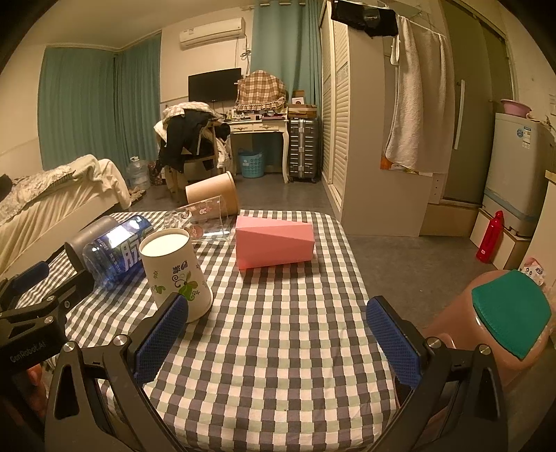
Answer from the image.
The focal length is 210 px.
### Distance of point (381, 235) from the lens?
132.5 centimeters

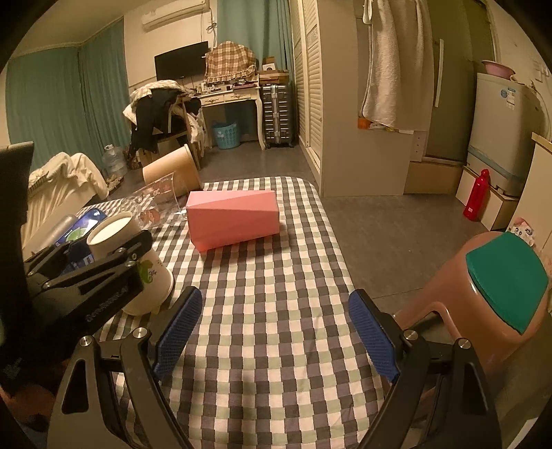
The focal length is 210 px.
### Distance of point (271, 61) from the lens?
188.5 centimeters

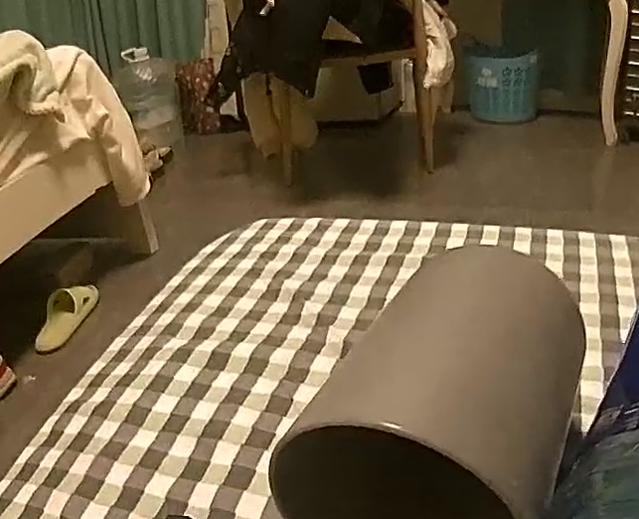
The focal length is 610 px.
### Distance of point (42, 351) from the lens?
130.6 centimeters

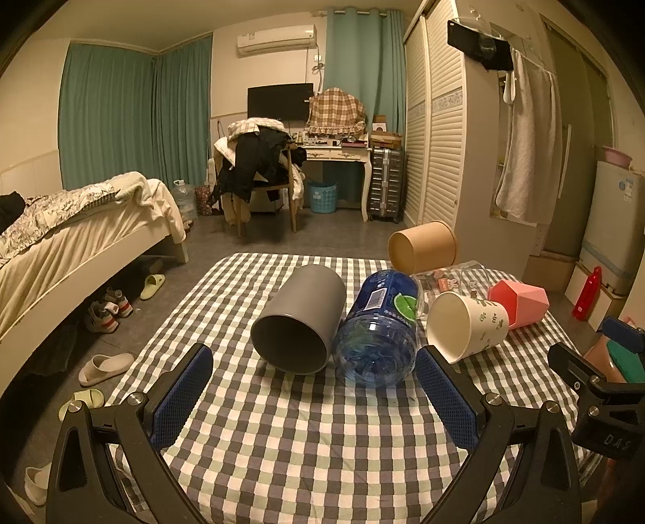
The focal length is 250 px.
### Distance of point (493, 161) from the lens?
91.3 centimeters

